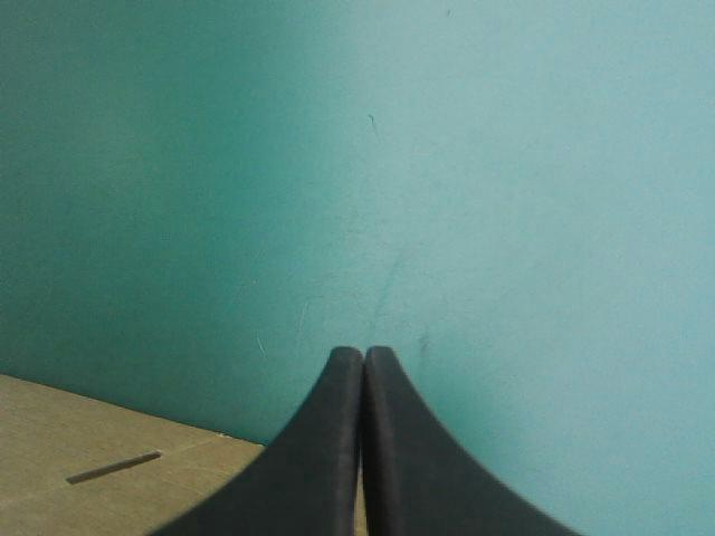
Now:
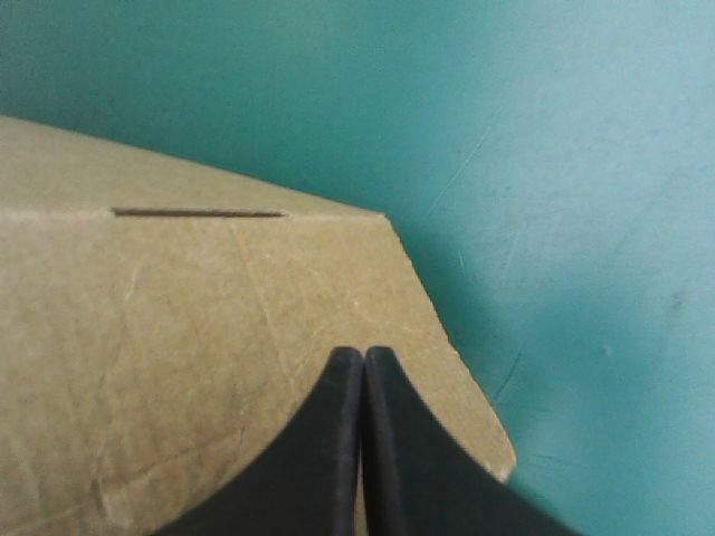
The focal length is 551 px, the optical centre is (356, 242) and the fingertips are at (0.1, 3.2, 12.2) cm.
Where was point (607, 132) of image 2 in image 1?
[353, 224]
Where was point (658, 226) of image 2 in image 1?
[400, 289]
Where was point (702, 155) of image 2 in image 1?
[419, 233]
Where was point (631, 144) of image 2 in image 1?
[371, 231]
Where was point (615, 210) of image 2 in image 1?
[368, 282]
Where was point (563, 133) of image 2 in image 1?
[323, 229]
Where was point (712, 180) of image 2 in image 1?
[429, 248]
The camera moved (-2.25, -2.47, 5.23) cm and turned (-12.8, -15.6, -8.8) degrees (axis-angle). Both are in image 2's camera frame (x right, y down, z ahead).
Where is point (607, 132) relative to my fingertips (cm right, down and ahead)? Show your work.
In image 1: (353, 224)
Lens distortion: small
With the camera's turn undone = (353, 224) rotated by (12.8, 15.6, 8.8) degrees = (522, 106)
Disparity in x = 522 - 607 = -85 px
Pixels from centre = 522 - 356 = 166 px
Depth = (focal length * move right - pixels from centre * move ahead) / disparity = (551 * (-2.25) - 166 * 5.23) / (-85) = (-1239.75 - 868.18) / (-85) = -2107.93 / (-85) = 24.8 cm
Right of the camera = (x - centre x) * depth / focal length = (607 - 356) * 24.8 / 551 = 11.3 cm
Down from the camera = (y - centre y) * depth / focal length = (132 - 242) * 24.8 / 551 = -5.0 cm
Offset = (right, down, depth) - fingertips = (11.3, -5.0, 24.8) - (0.1, 3.2, 12.2) = (11.2, -8.2, 12.6) cm
Would the fingertips close on that exact spot? no
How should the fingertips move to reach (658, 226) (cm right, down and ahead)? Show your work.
In image 1: (400, 289)
Lens distortion: small
With the camera's turn undone = (400, 289) rotated by (12.8, 15.6, 8.8) degrees = (560, 183)
Disparity in x = 560 - 658 = -98 px
Pixels from centre = 560 - 356 = 204 px
Depth = (focal length * move right - pixels from centre * move ahead) / disparity = (551 * (-2.25) - 204 * 5.23) / (-98) = (-1239.75 - 1066.92) / (-98) = -2306.67 / (-98) = 23.5 cm
Right of the camera = (x - centre x) * depth / focal length = (658 - 356) * 23.5 / 551 = 12.9 cm
Down from the camera = (y - centre y) * depth / focal length = (226 - 242) * 23.5 / 551 = -0.7 cm
Offset = (right, down, depth) - fingertips = (12.9, -0.7, 23.5) - (0.1, 3.2, 12.2) = (12.8, -3.9, 11.3) cm
Would the fingertips close on that exact spot? no
